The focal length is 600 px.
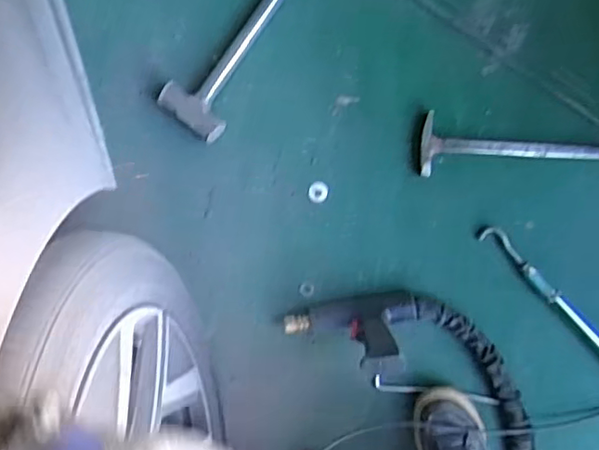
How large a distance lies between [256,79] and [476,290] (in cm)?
48.7

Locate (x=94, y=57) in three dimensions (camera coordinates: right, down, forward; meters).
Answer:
(-0.329, -0.268, 0.983)

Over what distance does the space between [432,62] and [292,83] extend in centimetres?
21.9

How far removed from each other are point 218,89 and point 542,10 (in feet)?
1.66

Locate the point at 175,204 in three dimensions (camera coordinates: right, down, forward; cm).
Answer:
(-20.5, -3.3, 99.9)

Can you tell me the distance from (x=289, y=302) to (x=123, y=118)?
40.0cm

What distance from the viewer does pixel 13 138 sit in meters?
0.46

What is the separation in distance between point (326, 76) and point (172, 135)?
0.27 metres

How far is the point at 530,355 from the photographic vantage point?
3.082ft

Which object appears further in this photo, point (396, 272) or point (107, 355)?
point (396, 272)

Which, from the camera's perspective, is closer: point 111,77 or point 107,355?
point 107,355

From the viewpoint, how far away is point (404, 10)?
0.94 metres

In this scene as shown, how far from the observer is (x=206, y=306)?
3.289ft

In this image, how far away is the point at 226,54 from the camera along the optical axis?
0.95 m

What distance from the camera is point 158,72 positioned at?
97.1 cm

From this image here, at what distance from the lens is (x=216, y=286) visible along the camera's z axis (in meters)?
1.00

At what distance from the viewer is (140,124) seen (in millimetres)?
984

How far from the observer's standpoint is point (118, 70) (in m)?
0.98

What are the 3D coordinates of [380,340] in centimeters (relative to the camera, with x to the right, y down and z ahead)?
(11.8, 17.0, 88.0)

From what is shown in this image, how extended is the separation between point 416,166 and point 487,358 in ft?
1.05

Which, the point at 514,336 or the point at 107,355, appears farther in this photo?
the point at 514,336
